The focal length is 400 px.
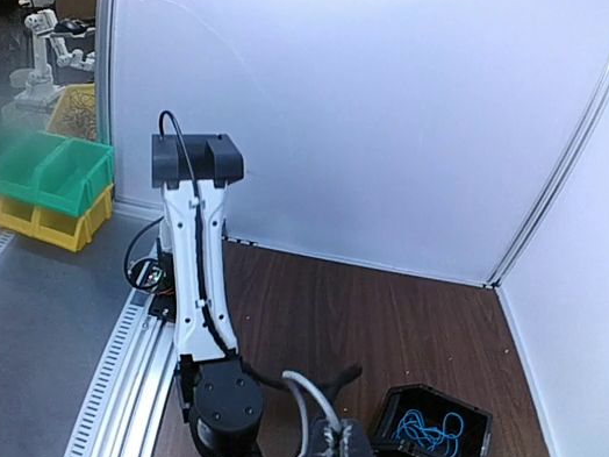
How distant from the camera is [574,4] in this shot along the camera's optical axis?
54.9cm

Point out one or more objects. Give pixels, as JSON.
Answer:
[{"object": "grey cable", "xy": [323, 401]}]

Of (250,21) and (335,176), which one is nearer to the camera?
(250,21)

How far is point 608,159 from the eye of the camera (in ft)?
2.057

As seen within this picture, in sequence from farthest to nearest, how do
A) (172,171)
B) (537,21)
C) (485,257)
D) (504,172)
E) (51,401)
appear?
(485,257)
(504,172)
(537,21)
(51,401)
(172,171)

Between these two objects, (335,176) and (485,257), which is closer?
(335,176)

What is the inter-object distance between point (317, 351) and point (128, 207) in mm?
552

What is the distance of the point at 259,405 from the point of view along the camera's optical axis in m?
0.297

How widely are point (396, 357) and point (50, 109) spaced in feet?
4.176

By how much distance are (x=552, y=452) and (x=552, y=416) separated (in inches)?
3.18

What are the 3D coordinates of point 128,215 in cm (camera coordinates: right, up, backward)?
(-41.0, 2.9, -85.8)

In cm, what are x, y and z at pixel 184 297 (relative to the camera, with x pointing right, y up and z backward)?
(-11.5, -6.5, -36.2)

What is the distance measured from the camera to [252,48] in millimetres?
669

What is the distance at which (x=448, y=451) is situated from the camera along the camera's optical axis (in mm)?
543

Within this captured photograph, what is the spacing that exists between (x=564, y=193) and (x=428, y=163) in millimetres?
339

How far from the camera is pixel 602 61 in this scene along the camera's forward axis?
1.987ft

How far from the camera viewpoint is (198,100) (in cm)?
73.5

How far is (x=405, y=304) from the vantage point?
0.834 meters
